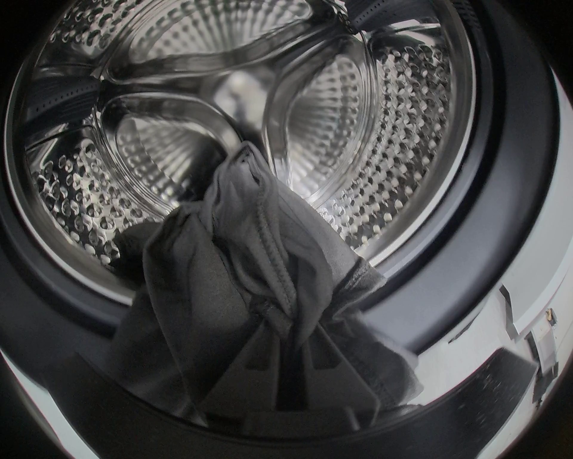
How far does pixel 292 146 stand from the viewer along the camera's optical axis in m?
0.250

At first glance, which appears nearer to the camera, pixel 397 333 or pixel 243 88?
pixel 397 333

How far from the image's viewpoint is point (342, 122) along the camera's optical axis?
275 mm

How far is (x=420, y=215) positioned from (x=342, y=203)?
0.194 meters

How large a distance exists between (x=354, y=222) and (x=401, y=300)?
17.7 centimetres

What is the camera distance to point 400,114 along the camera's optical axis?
17.3 centimetres

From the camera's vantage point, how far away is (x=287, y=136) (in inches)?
8.97

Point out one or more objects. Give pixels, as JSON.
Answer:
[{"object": "drum", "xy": [335, 119]}]

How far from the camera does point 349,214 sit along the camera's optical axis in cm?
26.7

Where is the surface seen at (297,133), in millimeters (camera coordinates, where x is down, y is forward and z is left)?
(-161, 235, -18)

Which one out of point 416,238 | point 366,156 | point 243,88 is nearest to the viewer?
point 416,238

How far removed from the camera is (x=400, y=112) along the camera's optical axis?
0.172m

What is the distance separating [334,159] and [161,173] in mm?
350

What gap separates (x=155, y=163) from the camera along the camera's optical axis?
0.212 m

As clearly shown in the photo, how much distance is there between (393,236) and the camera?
119mm

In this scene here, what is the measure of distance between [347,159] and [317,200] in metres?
0.110

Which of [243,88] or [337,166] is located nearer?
[243,88]

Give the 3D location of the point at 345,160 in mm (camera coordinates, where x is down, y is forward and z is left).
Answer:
(-147, 304, -127)
